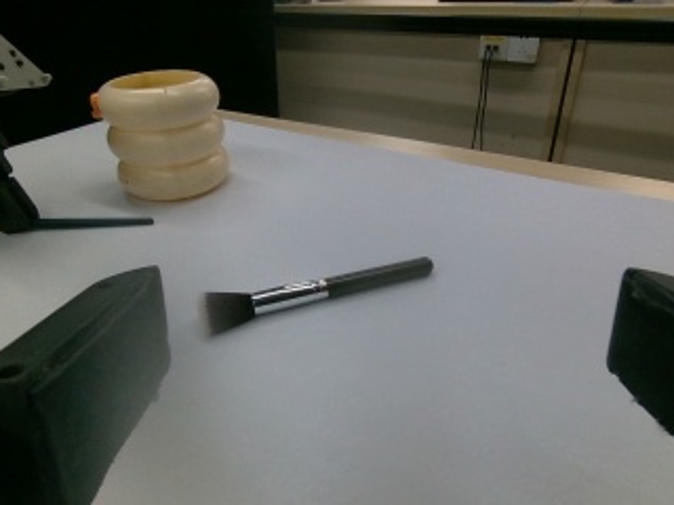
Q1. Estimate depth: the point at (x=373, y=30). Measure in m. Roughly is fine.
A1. 1.22 m.

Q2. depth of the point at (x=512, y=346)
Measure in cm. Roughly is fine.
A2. 24 cm.

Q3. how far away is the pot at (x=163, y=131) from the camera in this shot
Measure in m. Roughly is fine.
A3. 0.38 m.

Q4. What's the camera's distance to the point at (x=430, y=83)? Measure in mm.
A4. 1510 mm.

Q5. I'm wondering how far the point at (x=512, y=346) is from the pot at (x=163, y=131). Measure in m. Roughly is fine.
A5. 0.31 m.

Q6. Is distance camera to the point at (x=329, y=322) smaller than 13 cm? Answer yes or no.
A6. No.

